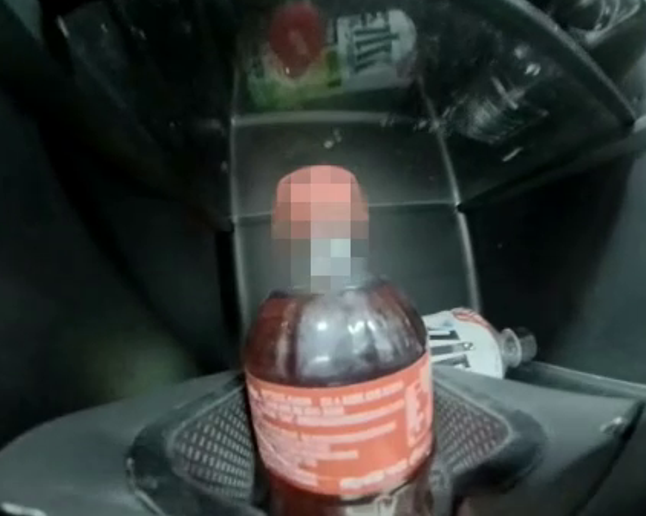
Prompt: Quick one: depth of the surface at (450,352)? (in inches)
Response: 6.4 inches, roughly.

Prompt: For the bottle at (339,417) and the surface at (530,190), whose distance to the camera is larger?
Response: The surface at (530,190) is the more distant one.

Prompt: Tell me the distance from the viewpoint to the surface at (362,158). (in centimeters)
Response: It's about 28.7 centimeters away.

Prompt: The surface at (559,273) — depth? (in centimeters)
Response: I'd say 16.1 centimeters.

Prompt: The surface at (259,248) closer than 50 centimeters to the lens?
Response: Yes

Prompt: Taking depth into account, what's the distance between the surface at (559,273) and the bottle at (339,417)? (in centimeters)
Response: roughly 24.7 centimeters

